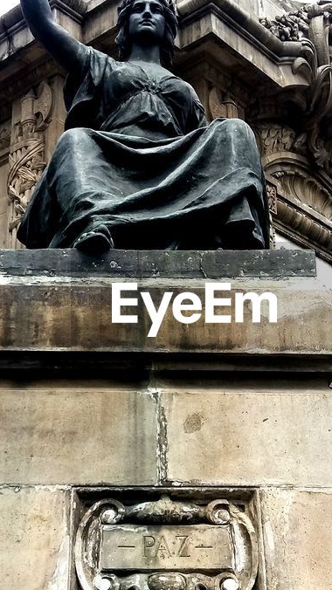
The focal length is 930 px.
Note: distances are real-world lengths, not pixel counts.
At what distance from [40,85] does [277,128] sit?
2.96 meters

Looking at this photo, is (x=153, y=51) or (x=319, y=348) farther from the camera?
(x=153, y=51)

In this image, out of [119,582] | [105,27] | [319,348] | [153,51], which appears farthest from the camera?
[105,27]

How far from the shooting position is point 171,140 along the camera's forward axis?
5.66 m

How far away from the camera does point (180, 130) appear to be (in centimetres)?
617

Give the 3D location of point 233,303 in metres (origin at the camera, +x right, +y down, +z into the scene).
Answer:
(0.34, 0.04, 4.66)

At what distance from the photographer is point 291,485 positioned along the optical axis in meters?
4.11

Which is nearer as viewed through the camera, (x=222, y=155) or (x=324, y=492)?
(x=324, y=492)

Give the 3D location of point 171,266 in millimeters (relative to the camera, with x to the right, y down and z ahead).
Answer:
(30, -149, 4896)

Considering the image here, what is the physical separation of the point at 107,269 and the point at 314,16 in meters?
8.11

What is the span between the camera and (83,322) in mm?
4538

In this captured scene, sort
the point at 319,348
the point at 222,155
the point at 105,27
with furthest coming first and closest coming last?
the point at 105,27 > the point at 222,155 > the point at 319,348

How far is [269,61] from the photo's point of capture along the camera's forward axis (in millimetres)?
11236

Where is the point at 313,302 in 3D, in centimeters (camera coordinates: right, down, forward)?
(74, 4, 467)

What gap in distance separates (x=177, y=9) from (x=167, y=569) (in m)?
8.07

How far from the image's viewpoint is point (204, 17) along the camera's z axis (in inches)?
419

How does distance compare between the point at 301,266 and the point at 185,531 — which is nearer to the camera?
the point at 185,531

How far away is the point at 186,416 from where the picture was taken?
4.28 m

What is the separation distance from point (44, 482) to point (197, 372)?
3.07 ft

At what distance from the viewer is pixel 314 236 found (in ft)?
39.2

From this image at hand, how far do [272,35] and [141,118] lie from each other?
5.90m

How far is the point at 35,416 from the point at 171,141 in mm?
2118

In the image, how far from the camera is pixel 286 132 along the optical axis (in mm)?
11738
